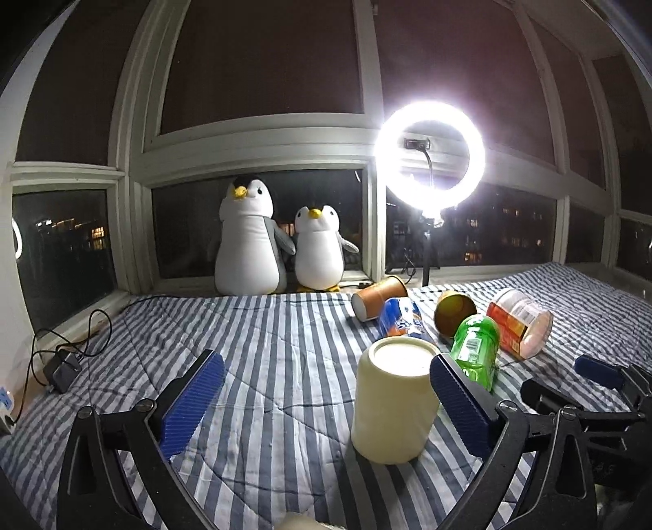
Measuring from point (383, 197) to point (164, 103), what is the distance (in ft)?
2.389

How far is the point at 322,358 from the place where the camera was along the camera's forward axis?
0.338 m

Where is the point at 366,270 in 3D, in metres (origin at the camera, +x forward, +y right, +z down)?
(0.712, 0.112, -0.022)

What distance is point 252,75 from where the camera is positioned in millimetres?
512

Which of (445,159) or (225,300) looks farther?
(445,159)

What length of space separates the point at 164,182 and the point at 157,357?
20.82 inches

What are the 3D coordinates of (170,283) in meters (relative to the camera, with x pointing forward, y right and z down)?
(0.665, -0.484, 0.016)

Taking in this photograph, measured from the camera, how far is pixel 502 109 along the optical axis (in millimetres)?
575

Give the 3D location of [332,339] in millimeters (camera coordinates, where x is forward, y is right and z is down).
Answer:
(386, 8, 96)

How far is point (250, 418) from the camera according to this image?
22.5cm

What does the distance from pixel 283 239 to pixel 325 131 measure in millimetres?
293

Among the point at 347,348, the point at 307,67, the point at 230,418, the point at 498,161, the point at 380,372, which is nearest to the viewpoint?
the point at 380,372

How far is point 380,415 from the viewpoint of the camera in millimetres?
163

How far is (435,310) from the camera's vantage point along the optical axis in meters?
0.371

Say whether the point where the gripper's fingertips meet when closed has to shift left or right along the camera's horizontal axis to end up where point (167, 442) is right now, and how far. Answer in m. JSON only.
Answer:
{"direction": "left", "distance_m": 0.051}

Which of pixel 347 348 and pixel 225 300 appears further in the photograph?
pixel 225 300

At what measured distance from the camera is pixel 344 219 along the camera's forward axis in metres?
0.687

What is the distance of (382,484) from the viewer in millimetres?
148

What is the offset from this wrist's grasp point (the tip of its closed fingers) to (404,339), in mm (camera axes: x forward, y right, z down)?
(70, 65, 17)

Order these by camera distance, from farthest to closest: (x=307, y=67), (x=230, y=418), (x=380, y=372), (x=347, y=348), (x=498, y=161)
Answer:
(x=498, y=161), (x=307, y=67), (x=347, y=348), (x=230, y=418), (x=380, y=372)

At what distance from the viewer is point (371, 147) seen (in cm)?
56.9

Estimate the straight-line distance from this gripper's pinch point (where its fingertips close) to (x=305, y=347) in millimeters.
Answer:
244

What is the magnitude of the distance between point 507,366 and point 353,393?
22.5 centimetres

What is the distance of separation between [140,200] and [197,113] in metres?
0.304

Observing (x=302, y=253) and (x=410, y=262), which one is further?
(x=410, y=262)

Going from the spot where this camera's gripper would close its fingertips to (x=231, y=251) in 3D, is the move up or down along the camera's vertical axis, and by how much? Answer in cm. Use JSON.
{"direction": "up", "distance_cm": 9.5}

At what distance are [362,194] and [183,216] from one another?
1.731 ft
